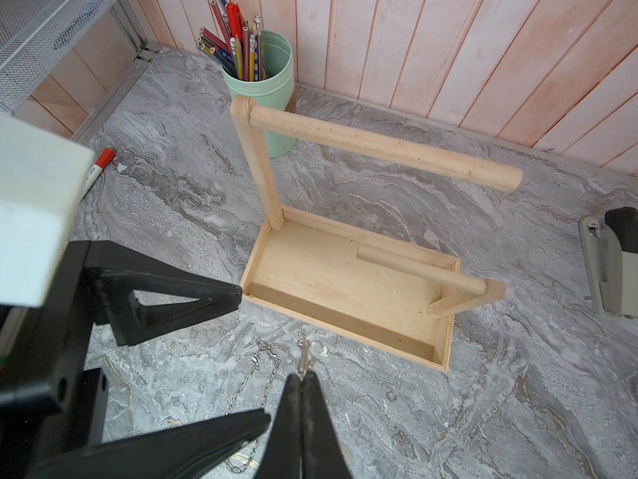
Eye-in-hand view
| lens-to-spot at pixel column 221, row 224 distance | 46 centimeters |
| farther item, the wooden stand at column 350, row 285 vs the spot at pixel column 53, row 213 | the wooden stand at column 350, row 285 |
| camera depth of the green pencil cup at column 266, row 91 | 38 centimeters |
| estimated depth of the spot at pixel column 178, row 309 | 16 centimeters |
